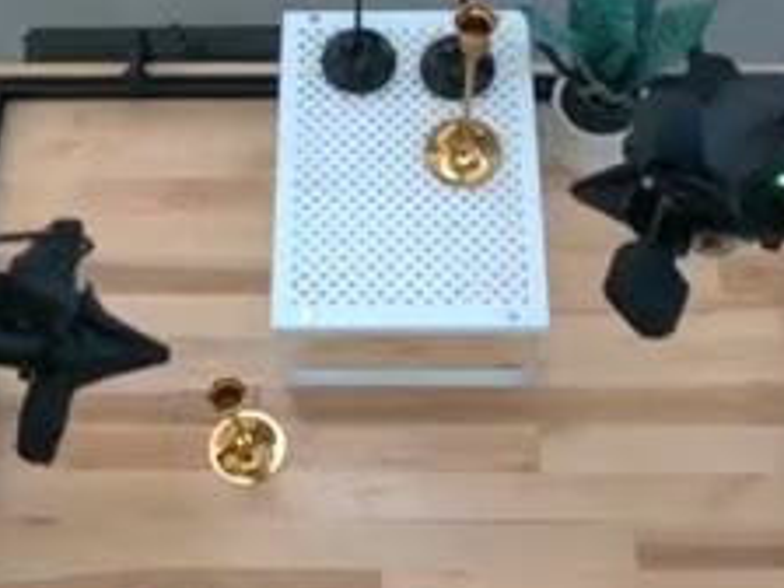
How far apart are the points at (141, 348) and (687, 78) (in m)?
0.43
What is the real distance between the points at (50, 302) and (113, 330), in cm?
5.3
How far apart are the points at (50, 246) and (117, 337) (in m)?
0.08
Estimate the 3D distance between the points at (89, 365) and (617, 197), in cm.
39.4
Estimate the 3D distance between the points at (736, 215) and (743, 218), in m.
0.005
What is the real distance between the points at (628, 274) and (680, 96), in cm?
10.9
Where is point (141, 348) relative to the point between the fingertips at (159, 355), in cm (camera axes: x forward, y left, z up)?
-1.0, 1.1, 0.6
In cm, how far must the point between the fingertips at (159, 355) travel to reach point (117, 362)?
3.1
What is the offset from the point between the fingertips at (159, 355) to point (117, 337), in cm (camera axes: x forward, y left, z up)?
-1.1, 2.8, 1.4
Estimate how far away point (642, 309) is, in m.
0.67
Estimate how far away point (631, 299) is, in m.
0.66
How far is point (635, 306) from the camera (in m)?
0.67
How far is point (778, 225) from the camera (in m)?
0.65
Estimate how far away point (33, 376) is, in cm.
78.1
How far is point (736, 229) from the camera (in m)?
0.67
